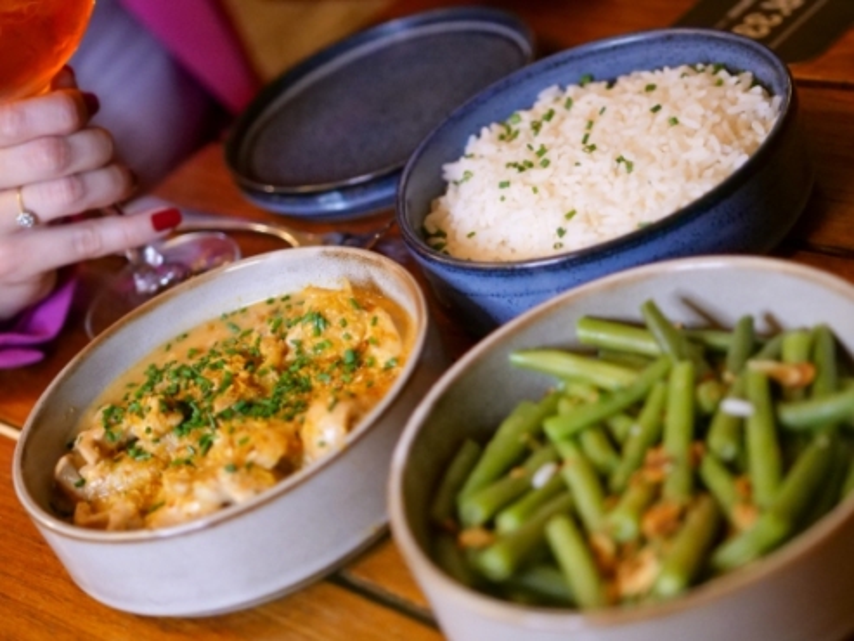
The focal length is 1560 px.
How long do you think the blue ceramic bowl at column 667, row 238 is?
15.7 centimeters

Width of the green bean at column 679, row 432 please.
0.9 centimeters

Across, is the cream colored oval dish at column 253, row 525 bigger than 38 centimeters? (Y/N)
N

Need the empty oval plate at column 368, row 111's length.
17.1 centimeters

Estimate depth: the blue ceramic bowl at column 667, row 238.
57.3 centimeters

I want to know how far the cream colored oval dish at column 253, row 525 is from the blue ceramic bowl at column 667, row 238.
18.3 centimeters

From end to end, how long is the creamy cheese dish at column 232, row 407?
15.0 centimeters

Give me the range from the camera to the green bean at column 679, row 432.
49.4 centimeters

